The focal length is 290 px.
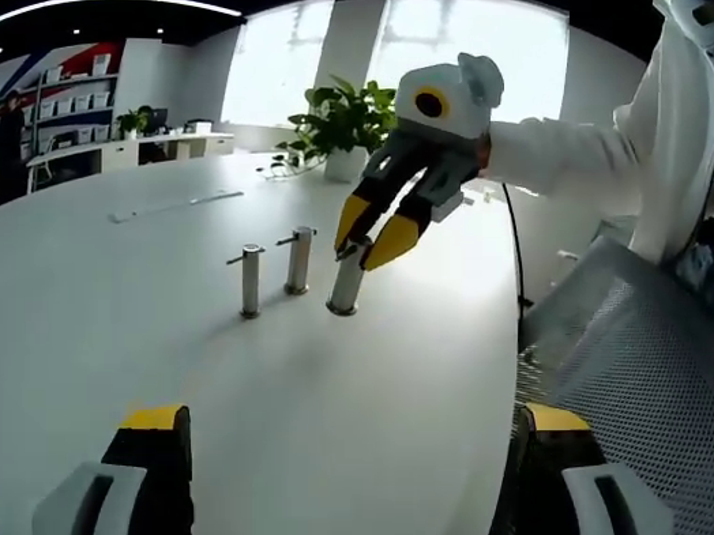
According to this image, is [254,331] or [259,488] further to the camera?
[254,331]

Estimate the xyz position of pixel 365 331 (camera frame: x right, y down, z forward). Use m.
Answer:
(0.008, 0.057, 0.254)

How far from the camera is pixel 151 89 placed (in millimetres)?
3323

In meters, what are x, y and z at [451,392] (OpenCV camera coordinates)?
(0.076, 0.098, 0.204)

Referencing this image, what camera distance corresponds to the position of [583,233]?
183.4 cm

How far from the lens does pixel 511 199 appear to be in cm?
209.6

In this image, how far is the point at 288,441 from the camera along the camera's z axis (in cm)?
14.2

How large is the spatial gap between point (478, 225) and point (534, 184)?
0.577 metres

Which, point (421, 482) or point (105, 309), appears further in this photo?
point (105, 309)

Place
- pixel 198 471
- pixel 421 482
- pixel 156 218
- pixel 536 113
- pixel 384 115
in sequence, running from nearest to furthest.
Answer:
1. pixel 198 471
2. pixel 421 482
3. pixel 156 218
4. pixel 384 115
5. pixel 536 113

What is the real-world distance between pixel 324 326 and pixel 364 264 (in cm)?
7.5

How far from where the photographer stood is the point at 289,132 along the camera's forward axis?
10.005ft

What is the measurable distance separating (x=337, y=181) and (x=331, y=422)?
0.827 m

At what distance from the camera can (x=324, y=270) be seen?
0.342 metres

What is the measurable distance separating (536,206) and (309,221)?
2204mm

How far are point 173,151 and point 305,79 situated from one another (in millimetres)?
1853

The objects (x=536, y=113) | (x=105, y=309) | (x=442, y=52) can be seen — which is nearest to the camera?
(x=105, y=309)

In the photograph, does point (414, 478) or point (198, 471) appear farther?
point (414, 478)

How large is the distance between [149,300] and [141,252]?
0.113 m

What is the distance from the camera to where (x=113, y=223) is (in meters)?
0.340

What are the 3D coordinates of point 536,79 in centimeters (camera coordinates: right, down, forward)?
(150.6, -160.3, 169.5)

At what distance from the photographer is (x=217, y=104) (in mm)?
3499

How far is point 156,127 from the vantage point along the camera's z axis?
2.624 meters
